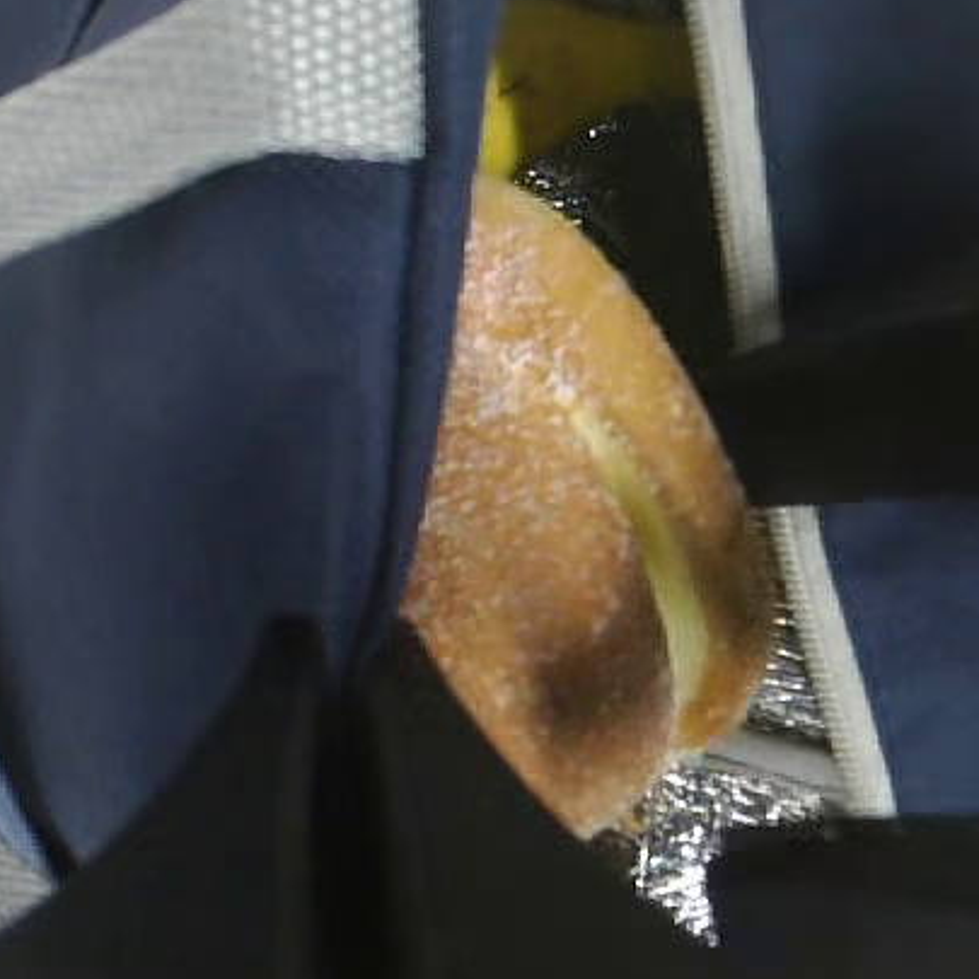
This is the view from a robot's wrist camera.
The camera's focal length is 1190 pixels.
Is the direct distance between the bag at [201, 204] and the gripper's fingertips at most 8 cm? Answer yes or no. Yes
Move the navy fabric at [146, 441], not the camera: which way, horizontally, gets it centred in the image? Right
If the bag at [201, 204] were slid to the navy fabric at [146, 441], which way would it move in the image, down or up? Down
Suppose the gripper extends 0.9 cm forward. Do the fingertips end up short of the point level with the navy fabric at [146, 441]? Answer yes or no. Yes
